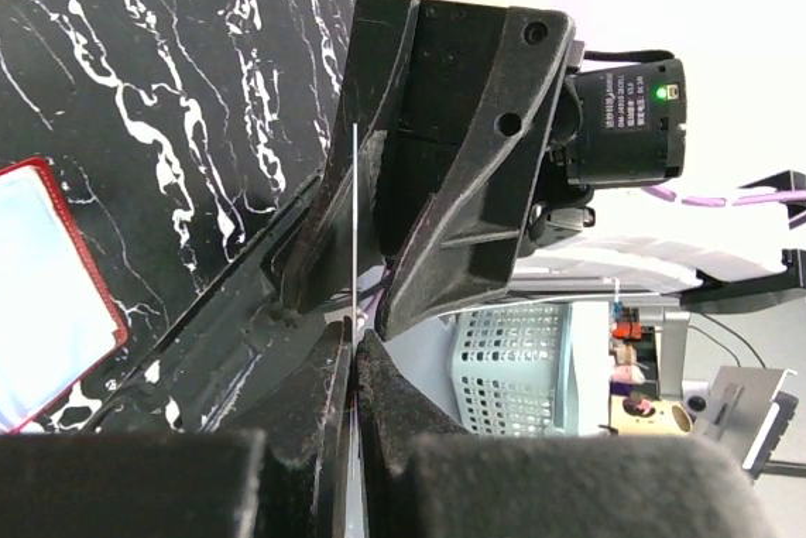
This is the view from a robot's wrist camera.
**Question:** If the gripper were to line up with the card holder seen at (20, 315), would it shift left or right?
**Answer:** left

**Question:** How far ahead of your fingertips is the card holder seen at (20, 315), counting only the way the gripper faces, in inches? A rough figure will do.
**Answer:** 2 inches

